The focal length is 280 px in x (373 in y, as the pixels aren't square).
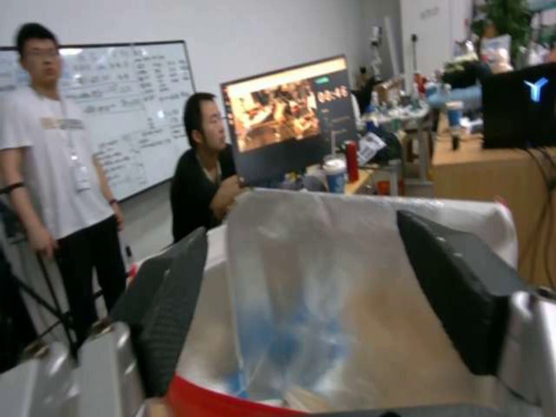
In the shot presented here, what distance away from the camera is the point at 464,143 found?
1.344 metres

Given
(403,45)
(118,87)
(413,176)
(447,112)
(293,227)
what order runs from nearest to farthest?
(293,227), (447,112), (118,87), (413,176), (403,45)

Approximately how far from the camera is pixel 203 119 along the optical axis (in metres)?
1.512

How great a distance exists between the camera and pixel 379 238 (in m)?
0.301

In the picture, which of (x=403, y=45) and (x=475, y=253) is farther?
(x=403, y=45)

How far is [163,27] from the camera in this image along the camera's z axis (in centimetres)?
254.8

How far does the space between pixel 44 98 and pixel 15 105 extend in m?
0.136

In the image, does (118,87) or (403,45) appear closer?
(118,87)

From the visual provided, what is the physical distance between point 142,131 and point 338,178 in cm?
186.4

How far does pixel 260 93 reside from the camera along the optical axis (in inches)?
50.52

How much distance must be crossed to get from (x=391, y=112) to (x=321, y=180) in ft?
4.815

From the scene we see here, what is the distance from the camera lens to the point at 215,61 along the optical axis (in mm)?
2990

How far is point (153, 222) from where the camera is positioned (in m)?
2.604

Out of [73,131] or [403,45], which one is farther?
[403,45]

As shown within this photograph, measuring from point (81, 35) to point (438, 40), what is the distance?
5.280 metres

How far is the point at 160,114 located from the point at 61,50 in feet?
2.469

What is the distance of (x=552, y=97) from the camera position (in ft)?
3.334

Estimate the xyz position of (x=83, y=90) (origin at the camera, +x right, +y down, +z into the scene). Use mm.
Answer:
(-1420, -668, 2029)

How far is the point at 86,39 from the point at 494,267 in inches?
106.20

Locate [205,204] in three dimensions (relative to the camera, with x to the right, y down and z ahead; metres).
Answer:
(-0.399, -0.030, 1.568)

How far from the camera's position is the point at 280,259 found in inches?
14.77

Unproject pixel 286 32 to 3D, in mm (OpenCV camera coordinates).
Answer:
(135, -1867, 3871)

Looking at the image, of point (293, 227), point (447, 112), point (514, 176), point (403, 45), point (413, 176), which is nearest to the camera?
point (293, 227)
